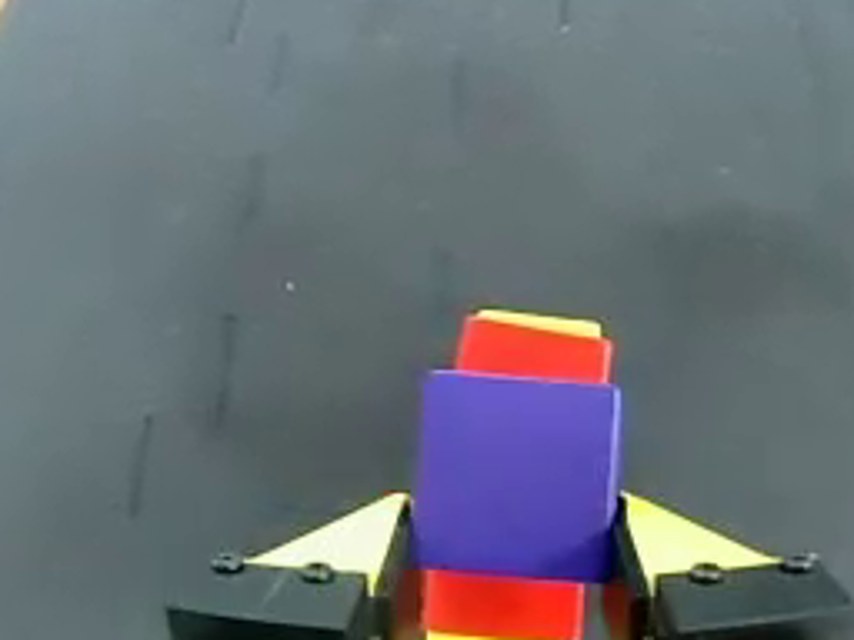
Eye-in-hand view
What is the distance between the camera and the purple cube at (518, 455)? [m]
0.098 meters.
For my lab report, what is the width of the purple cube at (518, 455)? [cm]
2.9 centimeters.
